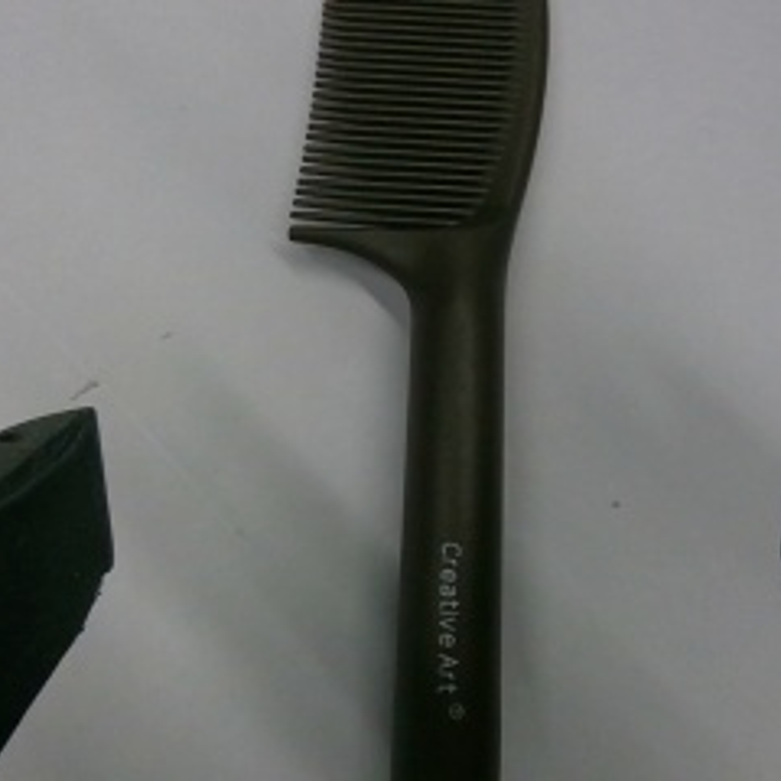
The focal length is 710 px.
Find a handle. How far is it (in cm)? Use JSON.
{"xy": [450, 528], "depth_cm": 12.6}
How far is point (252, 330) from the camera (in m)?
0.149
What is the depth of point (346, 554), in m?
0.142
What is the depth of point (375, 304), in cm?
15.2
